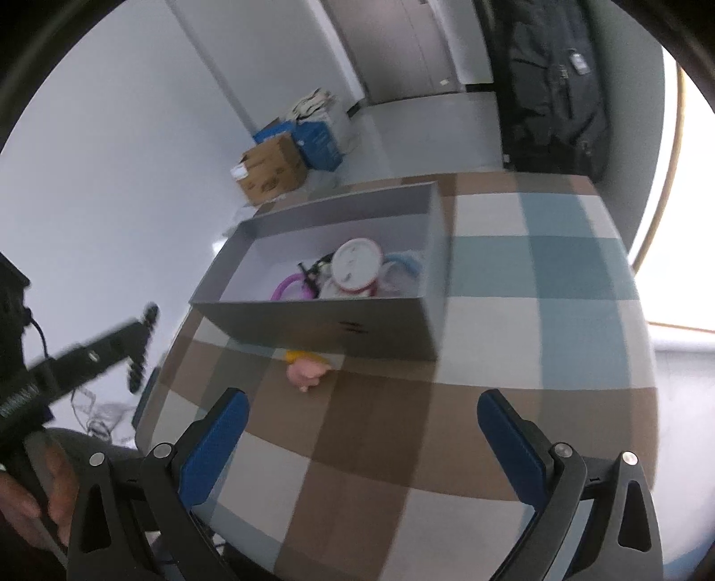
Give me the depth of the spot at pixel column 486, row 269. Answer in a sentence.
The estimated depth of the spot at pixel column 486, row 269 from the camera is 7.4 inches.
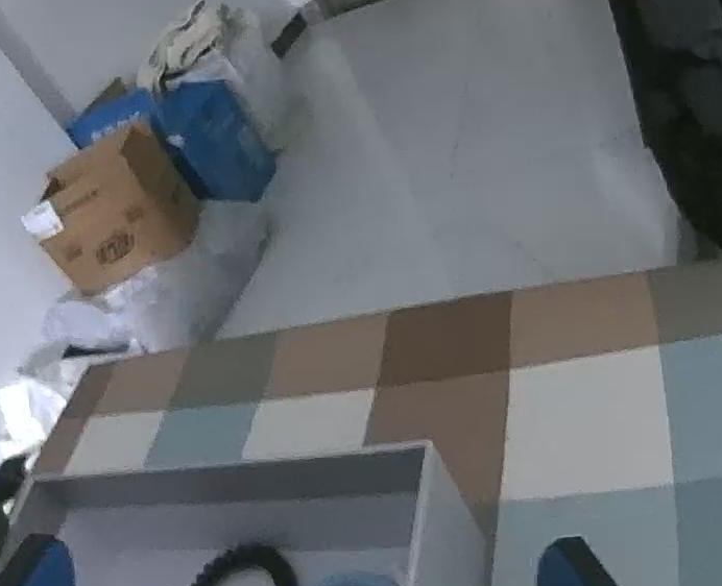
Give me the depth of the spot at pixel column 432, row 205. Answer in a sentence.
The estimated depth of the spot at pixel column 432, row 205 from the camera is 46.6 inches.
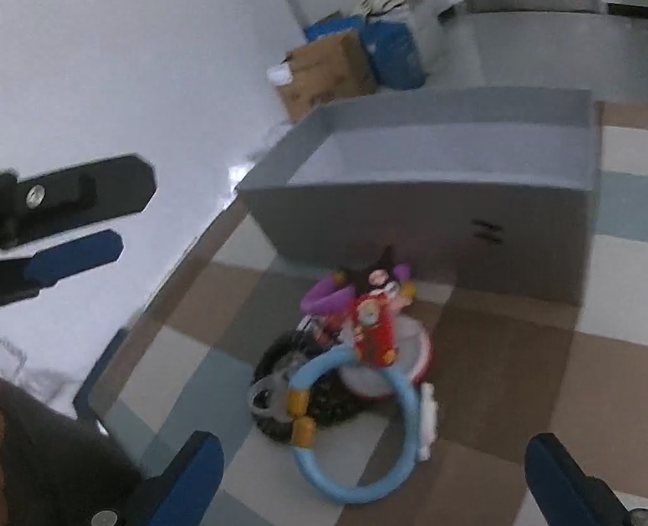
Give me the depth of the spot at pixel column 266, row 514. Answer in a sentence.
The estimated depth of the spot at pixel column 266, row 514 from the camera is 5.6 inches.
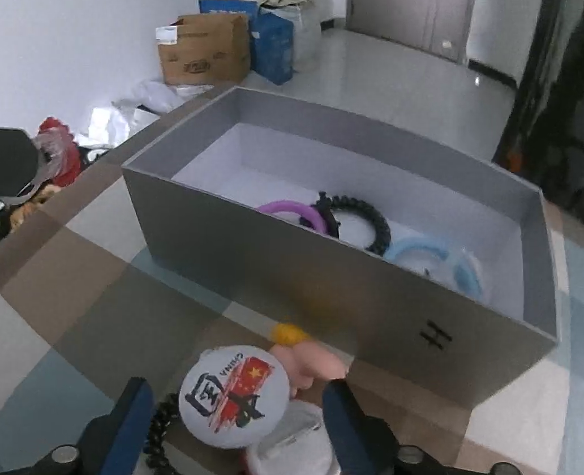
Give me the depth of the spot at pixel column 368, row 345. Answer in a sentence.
The estimated depth of the spot at pixel column 368, row 345 from the camera is 5.4 inches.
